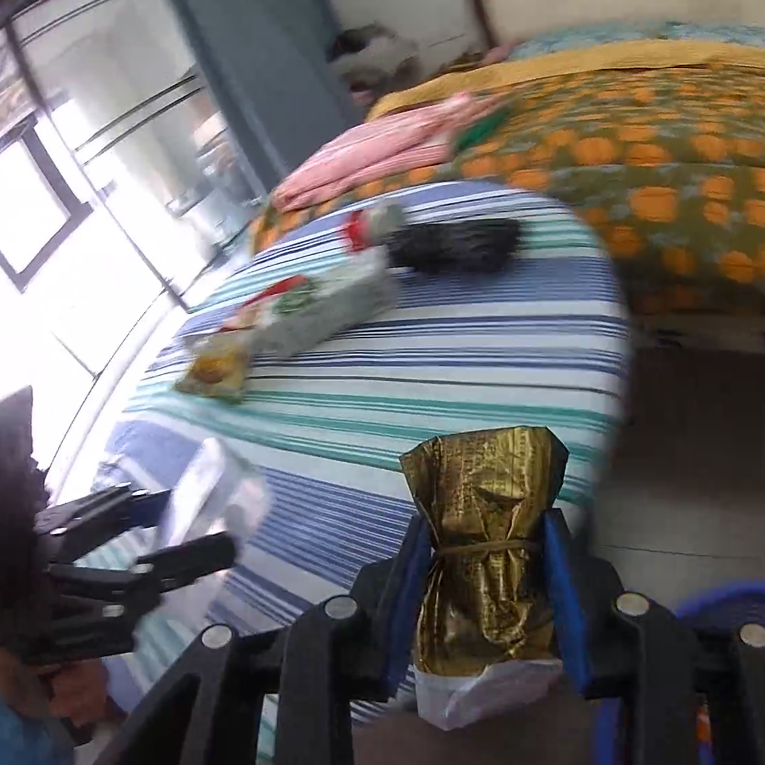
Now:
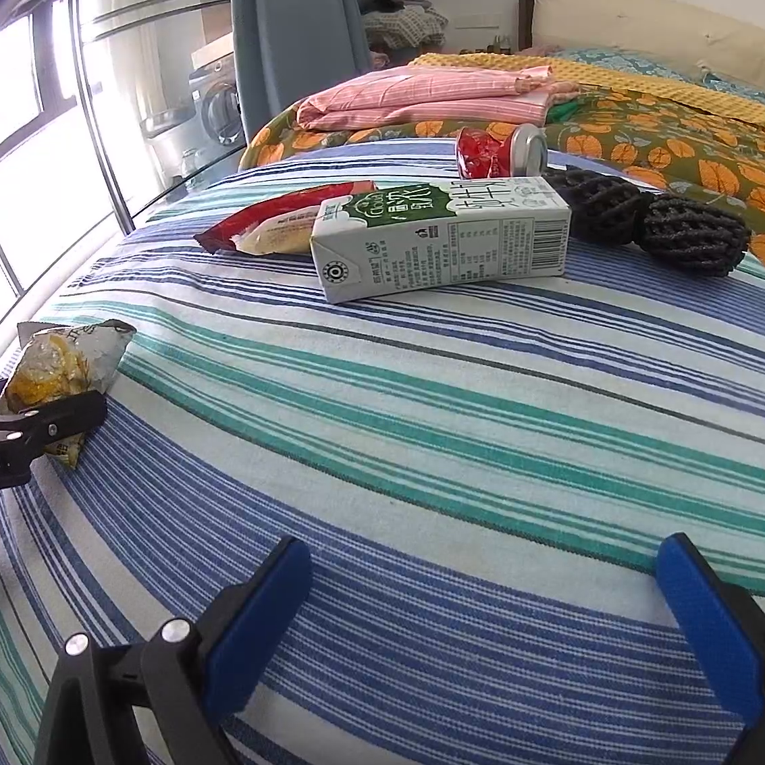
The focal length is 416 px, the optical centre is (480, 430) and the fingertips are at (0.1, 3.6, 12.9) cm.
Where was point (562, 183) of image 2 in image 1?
[391, 245]
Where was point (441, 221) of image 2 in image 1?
[319, 303]
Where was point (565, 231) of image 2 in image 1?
[390, 281]
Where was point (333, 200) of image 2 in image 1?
[272, 299]
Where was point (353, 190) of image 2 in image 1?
[287, 286]
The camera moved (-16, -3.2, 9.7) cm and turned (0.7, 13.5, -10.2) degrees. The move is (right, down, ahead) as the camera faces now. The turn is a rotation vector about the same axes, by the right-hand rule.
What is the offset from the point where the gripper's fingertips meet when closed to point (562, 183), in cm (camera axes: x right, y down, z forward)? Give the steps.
In image 1: (391, 245)
Lens distortion: too large to triangulate
Depth by eye: about 19.9 cm
Right of the camera: about 4.5 cm
Down from the camera: about -13.7 cm
Offset = (right, down, depth) - fingertips = (4.5, -13.7, 19.9) - (0.1, 3.6, 12.9) = (4.4, -17.3, 7.0) cm
Between the fingers? no
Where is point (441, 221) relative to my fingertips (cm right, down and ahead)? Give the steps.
In image 1: (319, 303)
Lens distortion: too large to triangulate
Depth by eye: about 16.2 cm
Right of the camera: about -1.7 cm
Down from the camera: about -9.0 cm
Offset = (right, down, depth) - fingertips = (-1.7, -9.0, 16.2) - (0.1, 3.6, 12.9) = (-1.8, -12.6, 3.3) cm
Between the fingers? no
